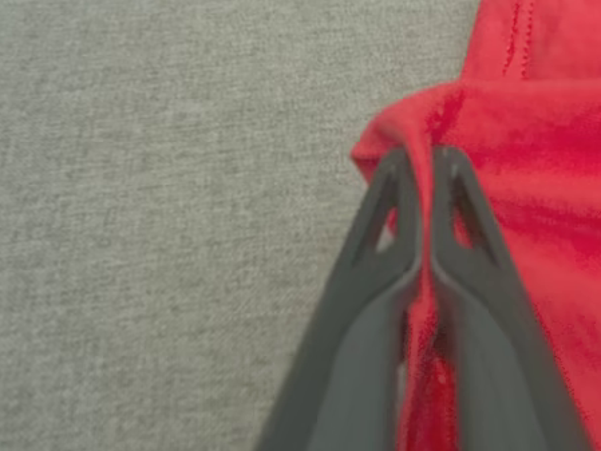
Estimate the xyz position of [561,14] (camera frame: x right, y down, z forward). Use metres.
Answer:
(0.072, -0.058, 0.166)

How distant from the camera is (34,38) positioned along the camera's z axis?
0.653 ft

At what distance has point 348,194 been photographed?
14.8 cm

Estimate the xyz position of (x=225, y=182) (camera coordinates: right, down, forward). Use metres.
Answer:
(-0.017, -0.010, 0.155)

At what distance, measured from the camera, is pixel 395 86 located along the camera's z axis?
16.5 cm

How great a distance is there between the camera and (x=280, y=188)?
152 millimetres

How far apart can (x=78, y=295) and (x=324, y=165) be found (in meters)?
0.058

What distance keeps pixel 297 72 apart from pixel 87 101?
0.055 m

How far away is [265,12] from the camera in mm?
193

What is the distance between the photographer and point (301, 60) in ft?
0.581

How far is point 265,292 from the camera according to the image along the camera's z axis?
13.8cm

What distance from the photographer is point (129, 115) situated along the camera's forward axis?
172 mm

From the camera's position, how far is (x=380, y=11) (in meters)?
0.187

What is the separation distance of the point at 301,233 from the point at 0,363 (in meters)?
0.062

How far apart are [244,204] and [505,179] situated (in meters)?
0.058

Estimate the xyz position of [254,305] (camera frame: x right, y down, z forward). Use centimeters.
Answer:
(-0.9, 1.6, 13.6)
